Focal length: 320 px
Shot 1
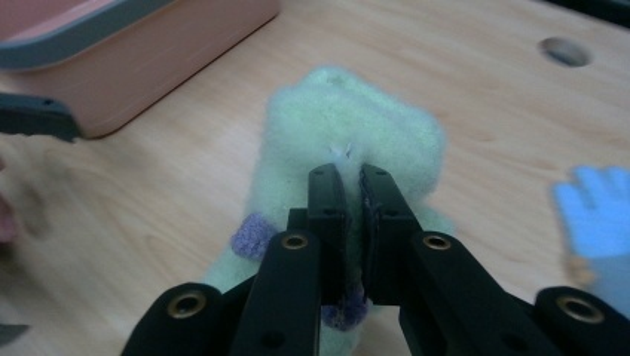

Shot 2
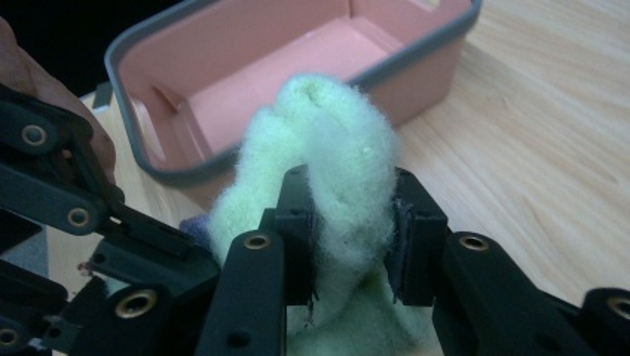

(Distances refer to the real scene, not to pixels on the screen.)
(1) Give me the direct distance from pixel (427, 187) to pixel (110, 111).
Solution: 35.9 cm
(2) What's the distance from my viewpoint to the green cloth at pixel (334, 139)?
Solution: 8.0 cm
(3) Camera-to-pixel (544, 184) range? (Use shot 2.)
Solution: 23.4 cm
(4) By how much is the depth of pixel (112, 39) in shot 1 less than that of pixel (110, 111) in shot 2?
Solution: 16.8 cm
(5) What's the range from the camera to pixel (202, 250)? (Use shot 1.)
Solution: 20.7 cm
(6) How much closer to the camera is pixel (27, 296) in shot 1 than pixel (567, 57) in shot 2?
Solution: 10.4 cm
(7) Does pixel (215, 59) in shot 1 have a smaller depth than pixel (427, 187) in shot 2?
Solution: no
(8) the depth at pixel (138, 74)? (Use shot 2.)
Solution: 30.0 cm
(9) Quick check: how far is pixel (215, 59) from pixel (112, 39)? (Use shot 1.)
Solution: 10.8 cm
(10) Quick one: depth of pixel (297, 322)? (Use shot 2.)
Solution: 8.7 cm
